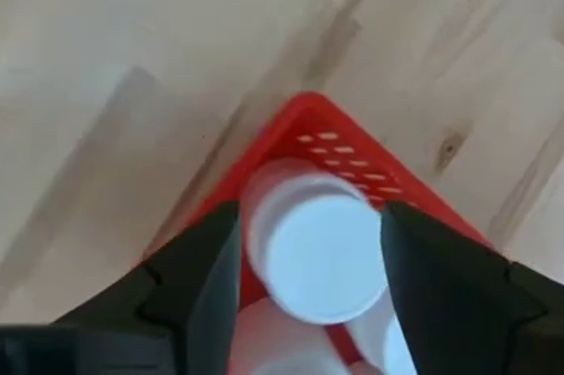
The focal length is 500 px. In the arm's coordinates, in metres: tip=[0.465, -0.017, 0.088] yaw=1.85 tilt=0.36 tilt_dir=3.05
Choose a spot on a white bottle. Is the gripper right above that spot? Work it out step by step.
White bottle: at (314, 220)
Going straight down, the gripper lands at: (272, 179)
Offset right in the picture ≈ 0.006 m
Offset up in the picture ≈ -0.007 m
Picture right, in the arm's axes = (cos(yaw), sin(yaw)) = (cos(1.85), sin(1.85)) = (-0.276, 0.961)
Picture up, in the arm's axes = (-sin(yaw), cos(yaw)) = (-0.961, -0.276)
Move = offset right * picture right + offset up * picture up = 0.006 * (-0.276, 0.961) + (-0.007) * (-0.961, -0.276) = (0.005, 0.008) m
Target = tip + move = (0.465, -0.017) + (0.005, 0.008) = (0.470, -0.009) m
Length of the move = sqrt(0.005^2 + 0.008^2) = 0.009 m
Lined up (within 0.02 m)? 0.009 < 0.02, so yes
